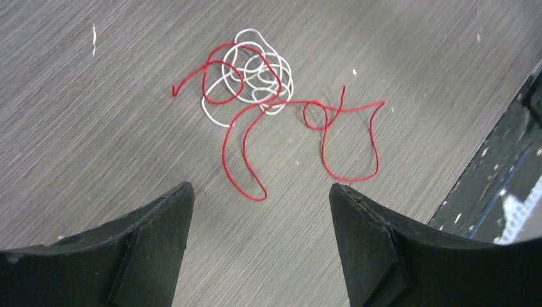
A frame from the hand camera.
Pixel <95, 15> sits 8.7 inches from the camera.
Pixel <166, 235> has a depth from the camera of 4.2 inches.
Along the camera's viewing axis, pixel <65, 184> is 8.6 inches out.
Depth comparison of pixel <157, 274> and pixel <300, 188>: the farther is pixel <300, 188>.
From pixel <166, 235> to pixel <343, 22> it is 10.7 inches.
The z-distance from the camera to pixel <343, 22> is 11.2 inches.
